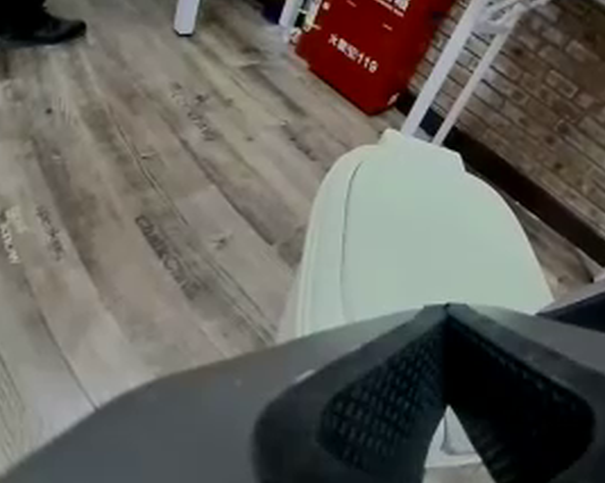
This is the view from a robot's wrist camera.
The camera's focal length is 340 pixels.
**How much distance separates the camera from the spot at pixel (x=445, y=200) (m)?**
It's roughly 0.316 meters from the lens.

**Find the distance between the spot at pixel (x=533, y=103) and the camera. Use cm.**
Around 84.0 centimeters.

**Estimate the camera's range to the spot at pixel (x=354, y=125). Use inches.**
The spot at pixel (x=354, y=125) sits about 41.8 inches away.

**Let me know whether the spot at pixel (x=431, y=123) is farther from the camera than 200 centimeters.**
No.

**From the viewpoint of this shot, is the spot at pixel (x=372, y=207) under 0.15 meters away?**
No.

